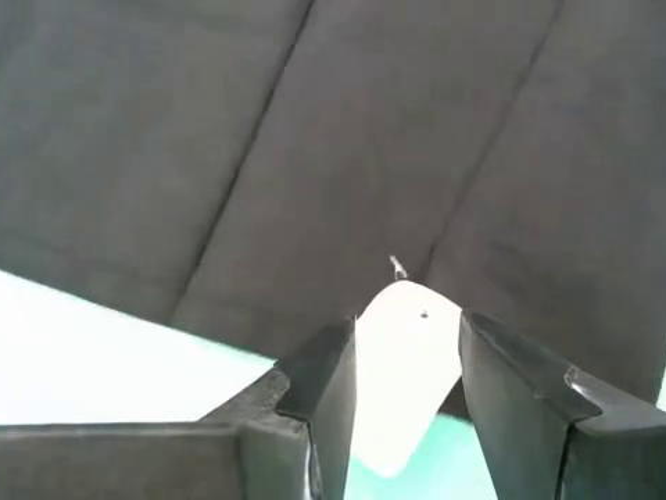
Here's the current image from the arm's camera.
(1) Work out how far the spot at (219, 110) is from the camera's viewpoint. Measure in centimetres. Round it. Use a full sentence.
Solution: From the viewpoint of this photo, the spot at (219, 110) is 21 cm away.
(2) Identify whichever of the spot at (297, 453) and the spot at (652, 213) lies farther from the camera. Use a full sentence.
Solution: Looking at the spot at (297, 453) and the spot at (652, 213), the one further back is the spot at (652, 213).
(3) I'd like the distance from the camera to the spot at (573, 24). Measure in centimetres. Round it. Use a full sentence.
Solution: The distance between the camera and the spot at (573, 24) comes out to 19 cm.
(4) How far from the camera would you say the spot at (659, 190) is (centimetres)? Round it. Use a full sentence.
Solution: Looking through the camera, the spot at (659, 190) is about 18 cm away.
